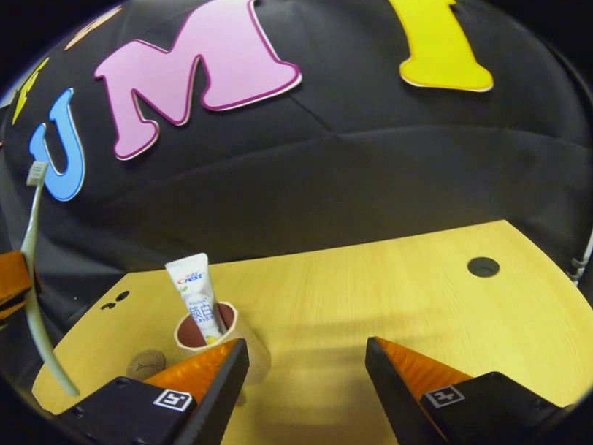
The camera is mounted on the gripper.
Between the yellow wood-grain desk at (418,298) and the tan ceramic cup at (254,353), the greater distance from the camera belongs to the yellow wood-grain desk.
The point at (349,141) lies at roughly 320 mm from the camera.
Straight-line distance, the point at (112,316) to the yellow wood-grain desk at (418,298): 669 mm.
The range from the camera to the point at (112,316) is 413 mm.
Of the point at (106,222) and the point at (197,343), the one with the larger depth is the point at (106,222).
